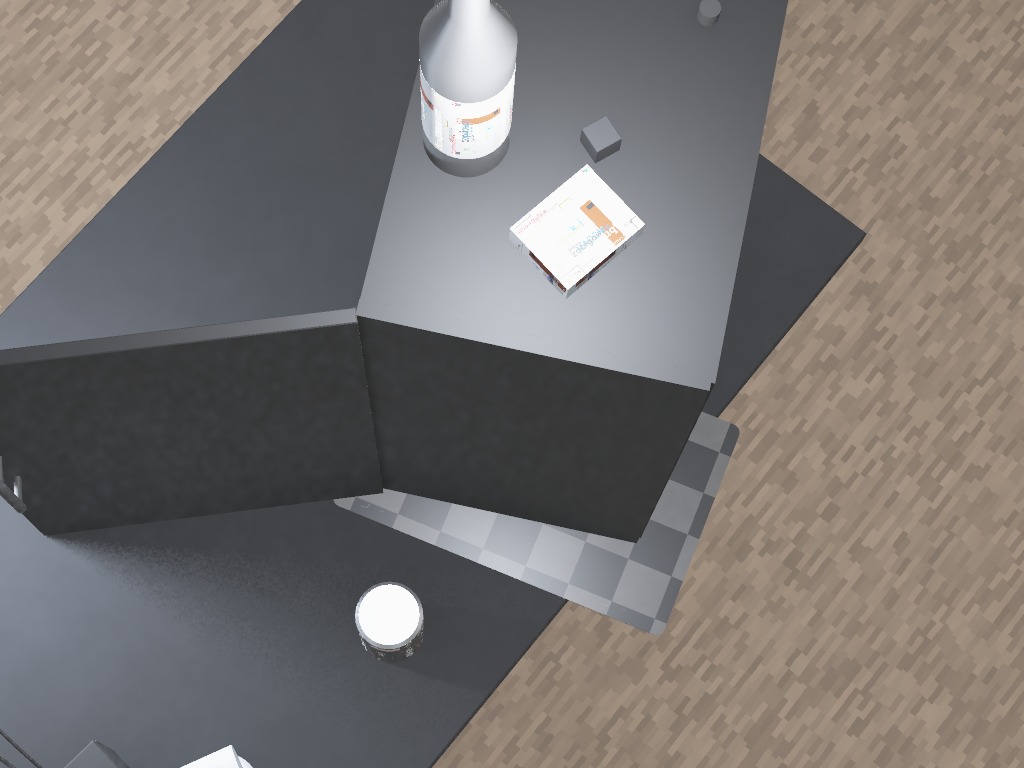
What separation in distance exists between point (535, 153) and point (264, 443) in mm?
468

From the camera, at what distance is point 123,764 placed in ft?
6.698

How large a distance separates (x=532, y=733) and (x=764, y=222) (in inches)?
42.86

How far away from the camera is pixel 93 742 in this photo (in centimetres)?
197.2

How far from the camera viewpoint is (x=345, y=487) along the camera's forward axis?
2.126m

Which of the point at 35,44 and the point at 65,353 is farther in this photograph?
the point at 35,44

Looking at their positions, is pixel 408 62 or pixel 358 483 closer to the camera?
pixel 358 483

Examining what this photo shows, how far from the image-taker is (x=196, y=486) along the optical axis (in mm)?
2028

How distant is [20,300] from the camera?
223.5 centimetres

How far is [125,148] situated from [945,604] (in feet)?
5.285

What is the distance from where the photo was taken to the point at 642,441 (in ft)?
5.755

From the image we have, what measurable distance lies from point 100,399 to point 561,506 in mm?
596

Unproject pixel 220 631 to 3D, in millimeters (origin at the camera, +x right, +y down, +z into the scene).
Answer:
(-332, 282, 2131)

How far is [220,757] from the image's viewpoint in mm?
1955

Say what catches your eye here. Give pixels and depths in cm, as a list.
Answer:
- cube [600, 139]: 159.6 cm
- cap [709, 12]: 164.3 cm

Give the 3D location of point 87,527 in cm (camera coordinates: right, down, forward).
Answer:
(-48.6, 16.4, 214.1)

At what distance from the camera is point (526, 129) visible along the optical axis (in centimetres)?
162.4

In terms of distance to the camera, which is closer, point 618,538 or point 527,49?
point 527,49
